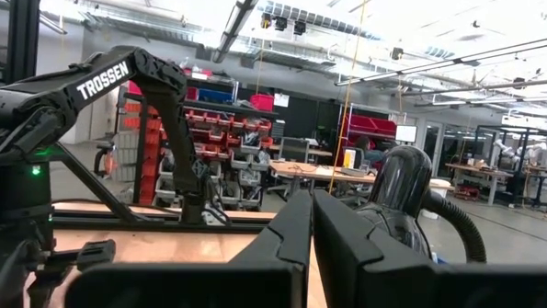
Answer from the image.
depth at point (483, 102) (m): 4.98
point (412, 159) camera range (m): 0.33
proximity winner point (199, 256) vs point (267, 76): point (199, 256)
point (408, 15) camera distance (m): 4.04
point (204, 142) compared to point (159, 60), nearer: point (159, 60)
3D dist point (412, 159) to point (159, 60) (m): 0.43
